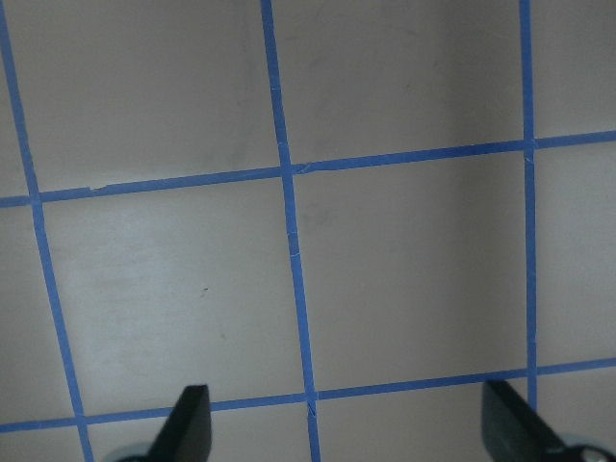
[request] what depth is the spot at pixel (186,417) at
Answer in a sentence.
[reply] The camera sees the spot at pixel (186,417) at a depth of 12.3 cm.
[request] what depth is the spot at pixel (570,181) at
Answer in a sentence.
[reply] The camera sees the spot at pixel (570,181) at a depth of 44.4 cm.
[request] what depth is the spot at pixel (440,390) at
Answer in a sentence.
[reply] The camera sees the spot at pixel (440,390) at a depth of 47.9 cm.
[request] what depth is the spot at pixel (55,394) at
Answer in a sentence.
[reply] The camera sees the spot at pixel (55,394) at a depth of 47.0 cm.
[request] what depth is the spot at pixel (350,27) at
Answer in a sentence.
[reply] The camera sees the spot at pixel (350,27) at a depth of 41.5 cm.
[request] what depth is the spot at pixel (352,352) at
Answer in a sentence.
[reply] The camera sees the spot at pixel (352,352) at a depth of 47.0 cm.
